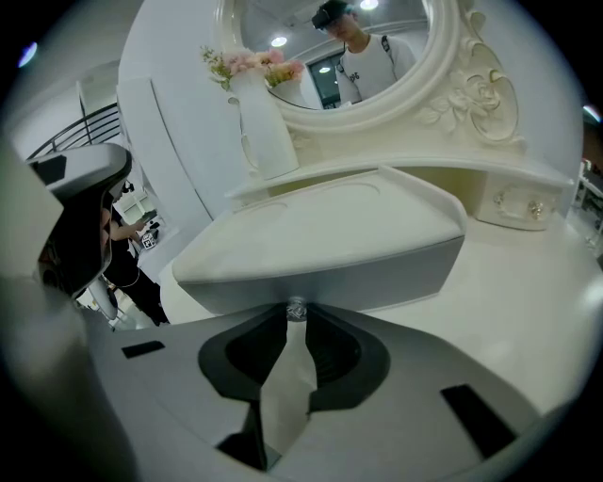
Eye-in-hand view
Point x=241, y=111 is less than 40 centimetres from camera, true? -> Yes.
Measure the straight-line distance from point x=285, y=358 to point x=397, y=119. (in cm) Round it. -> About 37 centimetres.
What is the distance between the camera and point x=367, y=162 in cm? Round it. -> About 18 centimetres.
is point x=285, y=358 closer than 8 centimetres to the camera -> No.
Please report the distance between the lens and point x=397, y=119. (in cm) Round it. -> About 18 centimetres.
closest to cam between point x=264, y=270 and point x=226, y=298? -> Point x=264, y=270.
